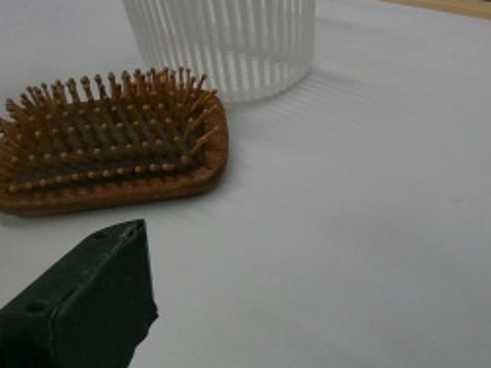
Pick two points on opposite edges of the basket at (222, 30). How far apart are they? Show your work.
True size ≈ 11.6 cm
Edge pixels: (137, 42), (313, 42)
Size in pixels = 313 - 137 = 176 px
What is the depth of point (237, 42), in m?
0.254
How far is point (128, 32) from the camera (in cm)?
38.3
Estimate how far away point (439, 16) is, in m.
0.364
